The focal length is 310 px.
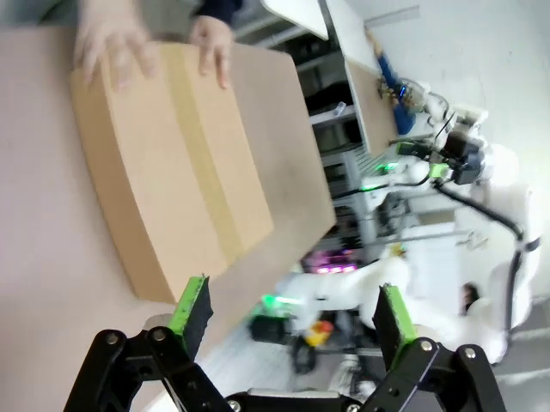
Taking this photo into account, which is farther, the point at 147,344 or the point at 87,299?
the point at 87,299

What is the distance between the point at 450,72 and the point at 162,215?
3040mm

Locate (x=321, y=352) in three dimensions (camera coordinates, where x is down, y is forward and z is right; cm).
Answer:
(55.5, 112.6, 18.2)

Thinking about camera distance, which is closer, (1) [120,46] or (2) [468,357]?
(2) [468,357]

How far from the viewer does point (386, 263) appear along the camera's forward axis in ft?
2.71

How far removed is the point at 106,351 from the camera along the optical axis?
8.6 cm

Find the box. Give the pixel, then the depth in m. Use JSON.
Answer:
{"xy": [173, 164], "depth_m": 0.399}

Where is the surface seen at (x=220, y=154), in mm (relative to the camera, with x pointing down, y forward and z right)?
(-88, 478, -86)

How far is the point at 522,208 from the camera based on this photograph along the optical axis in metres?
0.51

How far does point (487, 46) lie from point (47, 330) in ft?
11.14

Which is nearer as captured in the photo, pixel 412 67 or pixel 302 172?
pixel 302 172

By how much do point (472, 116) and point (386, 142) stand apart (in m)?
1.57

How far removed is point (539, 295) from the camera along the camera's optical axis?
240.0 cm

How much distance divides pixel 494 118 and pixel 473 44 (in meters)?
0.74

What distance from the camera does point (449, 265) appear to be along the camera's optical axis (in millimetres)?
1731

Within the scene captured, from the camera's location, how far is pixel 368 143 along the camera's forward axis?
1607 millimetres

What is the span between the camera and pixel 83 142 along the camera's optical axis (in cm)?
37.8

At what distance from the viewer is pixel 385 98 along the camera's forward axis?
7.220ft
